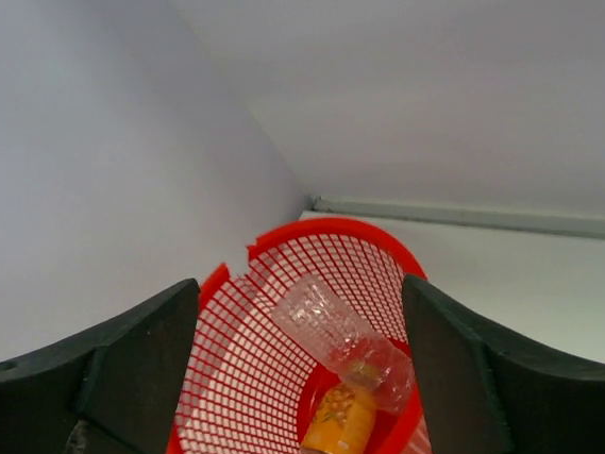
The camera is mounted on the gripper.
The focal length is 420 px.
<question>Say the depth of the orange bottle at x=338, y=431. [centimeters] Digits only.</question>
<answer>40.1</answer>
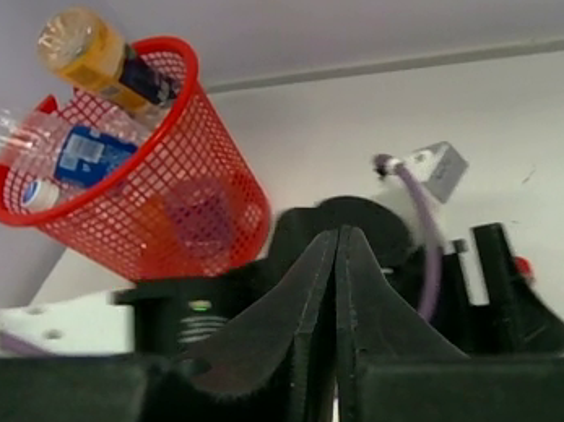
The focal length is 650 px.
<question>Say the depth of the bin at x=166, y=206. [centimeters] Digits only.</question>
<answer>63.3</answer>
